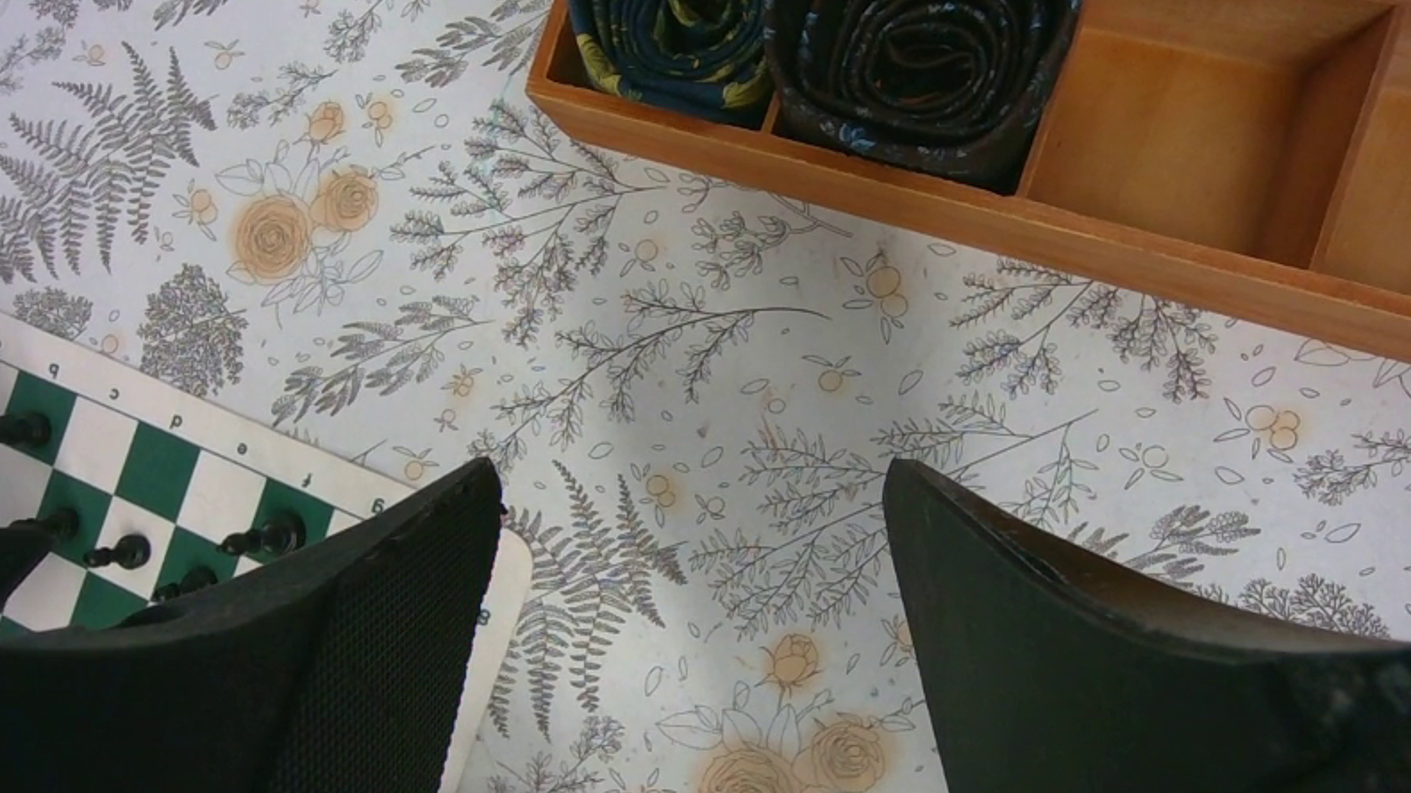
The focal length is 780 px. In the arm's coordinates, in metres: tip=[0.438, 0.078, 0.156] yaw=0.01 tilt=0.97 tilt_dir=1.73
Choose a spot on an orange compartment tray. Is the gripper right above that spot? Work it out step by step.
Orange compartment tray: at (1218, 161)
Going straight down, the gripper lands at: (779, 463)
Offset right in the image: about 0.156 m
Offset up in the image: about 0.105 m
Image right, in the arm's axes = (cos(yaw), sin(yaw)) = (cos(0.01), sin(0.01)) = (1.000, 0.010)
Image up, in the arm's axes = (-sin(yaw), cos(yaw)) = (-0.010, 1.000)
Move = offset right * image right + offset up * image up = 0.156 * (1.000, 0.010) + 0.105 * (-0.010, 1.000) = (0.155, 0.107) m
Goal = tip + move = (0.438, 0.078) + (0.155, 0.107) = (0.593, 0.185) m
Length of the move = sqrt(0.155^2 + 0.107^2) = 0.188 m
Lined up (within 0.02 m)? 0.188 >= 0.02, so no
